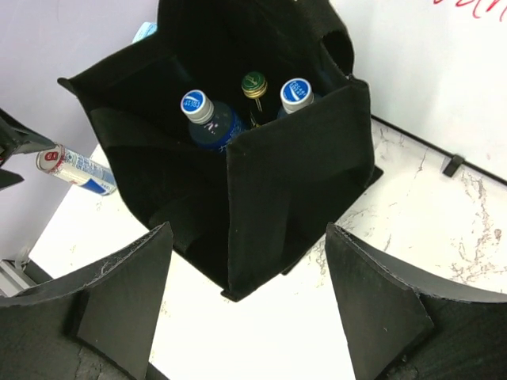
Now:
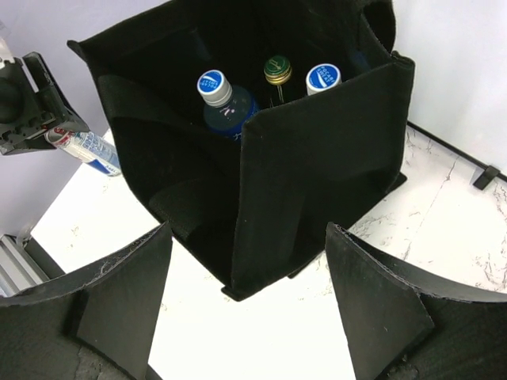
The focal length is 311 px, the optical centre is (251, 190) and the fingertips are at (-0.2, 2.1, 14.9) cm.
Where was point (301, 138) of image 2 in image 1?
[279, 152]
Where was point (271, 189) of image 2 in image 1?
[257, 199]
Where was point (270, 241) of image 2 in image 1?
[260, 244]
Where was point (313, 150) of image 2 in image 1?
[291, 160]
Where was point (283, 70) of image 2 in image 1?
[259, 84]
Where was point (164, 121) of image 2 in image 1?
[154, 144]
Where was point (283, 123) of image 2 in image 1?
[263, 141]
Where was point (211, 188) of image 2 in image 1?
[202, 201]
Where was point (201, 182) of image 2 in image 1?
[193, 197]
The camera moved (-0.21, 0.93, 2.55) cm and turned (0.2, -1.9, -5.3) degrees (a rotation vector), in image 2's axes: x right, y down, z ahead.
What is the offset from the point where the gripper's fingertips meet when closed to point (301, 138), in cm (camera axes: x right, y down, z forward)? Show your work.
Same point in image 1: (279, 152)
Lens distortion: small
Without the rotation = (279, 152) rotated by (-0.2, 1.9, 5.3) degrees = (293, 156)
Disparity in y = 156 − 138 = 18 px
Pixels from centre = 156 − 190 = -34 px
Depth = (focal length × move down − pixels from centre × move ahead) ÷ disparity = (311 × 0.93 − (-34) × 2.55) ÷ 18 = (289.23 − (-86.7)) ÷ 18 = 375.93 ÷ 18 = 20.9 cm
Right of the camera = (x − centre x) × depth ÷ focal length = (301 − 251) × 20.9 ÷ 311 = 3.4 cm
Down from the camera = (y − centre y) × depth ÷ focal length = (138 − 190) × 20.9 ÷ 311 = -3.5 cm
Offset = (right, down, depth) − fingertips = (3.4, -3.5, 20.9) − (-0.2, 2.1, 14.9) = (3.6, -5.6, 6.0) cm
Between the fingers? no
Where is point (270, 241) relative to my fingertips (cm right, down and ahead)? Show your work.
Same point in image 1: (260, 244)
Lens distortion: small
Without the rotation = (260, 244) rotated by (-0.2, 1.9, 5.3) degrees = (265, 246)
Disparity in x = 265 − 270 = -5 px, too small to triangulate
Estimated depth ≈ 25.1 cm
Right of the camera = (x − centre x) × depth ÷ focal length = (270 − 251) × 25.1 ÷ 311 = 1.5 cm
Down from the camera = (y − centre y) × depth ÷ focal length = (241 − 190) × 25.1 ÷ 311 = 4.1 cm
Offset = (right, down, depth) − fingertips = (1.5, 4.1, 25.1) − (-0.2, 2.1, 14.9) = (1.7, 2.0, 10.2) cm
Between the fingers? no
